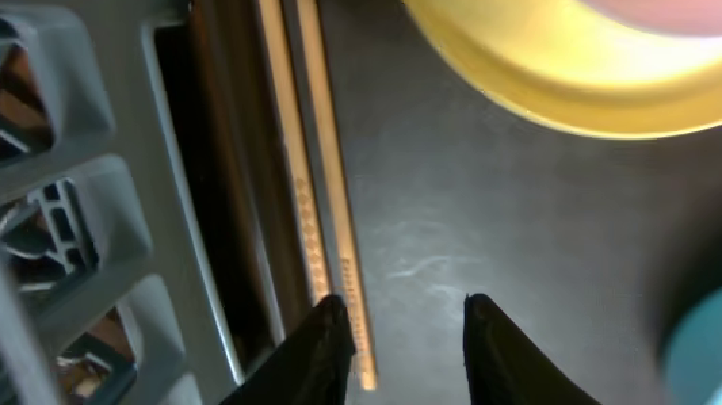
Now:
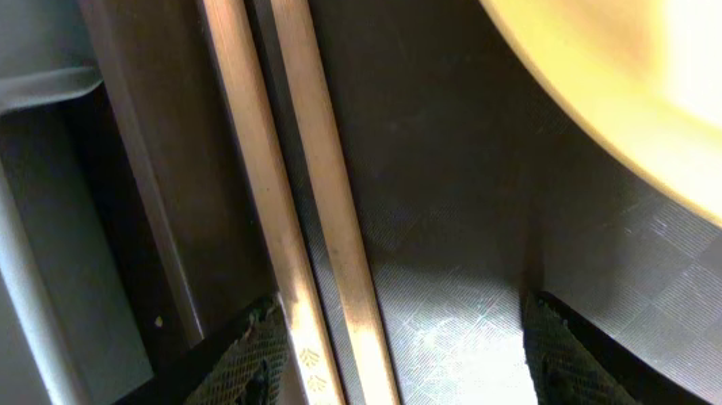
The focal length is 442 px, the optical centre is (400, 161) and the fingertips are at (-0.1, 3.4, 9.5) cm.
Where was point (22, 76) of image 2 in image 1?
[159, 14]
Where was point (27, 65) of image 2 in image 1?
[160, 8]
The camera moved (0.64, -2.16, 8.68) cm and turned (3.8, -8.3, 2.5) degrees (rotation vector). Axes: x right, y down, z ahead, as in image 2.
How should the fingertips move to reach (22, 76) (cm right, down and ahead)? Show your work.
Same point in image 1: (159, 14)
Lens distortion: small
Corrected for the turn = (159, 14) rotated by (-3.8, 8.3, -2.5) degrees = (235, 63)
Disparity in x = 235 - 22 = 213 px
Pixels from centre = 235 - 400 = -165 px
Depth = (focal length * move right - pixels from centre * move ahead) / disparity = (442 * 0.64 - (-165) * 8.68) / 213 = (282.88 - (-1432.2)) / 213 = 1715.08 / 213 = 8.1 cm
Right of the camera = (x - centre x) * depth / focal length = (22 - 400) * 8.1 / 442 = -6.9 cm
Down from the camera = (y - centre y) * depth / focal length = (76 - 161) * 8.1 / 442 = -1.6 cm
From the fingertips = (right, down, depth) - fingertips = (-6.9, -1.6, 8.1) - (-0.1, 3.4, 9.5) = (-6.8, -5.0, -1.4) cm
Is that point where the fingertips would close? no
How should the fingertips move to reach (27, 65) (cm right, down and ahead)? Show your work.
Same point in image 1: (160, 8)
Lens distortion: small
Corrected for the turn = (160, 8) rotated by (-3.8, 8.3, -2.5) degrees = (236, 57)
Disparity in x = 236 - 27 = 209 px
Pixels from centre = 236 - 400 = -164 px
Depth = (focal length * move right - pixels from centre * move ahead) / disparity = (442 * 0.64 - (-164) * 8.68) / 209 = (282.88 - (-1423.52)) / 209 = 1706.4 / 209 = 8.2 cm
Right of the camera = (x - centre x) * depth / focal length = (27 - 400) * 8.2 / 442 = -6.9 cm
Down from the camera = (y - centre y) * depth / focal length = (65 - 161) * 8.2 / 442 = -1.8 cm
From the fingertips = (right, down, depth) - fingertips = (-6.9, -1.8, 8.2) - (-0.1, 3.4, 9.5) = (-6.8, -5.2, -1.3) cm
Is that point where the fingertips would close? no
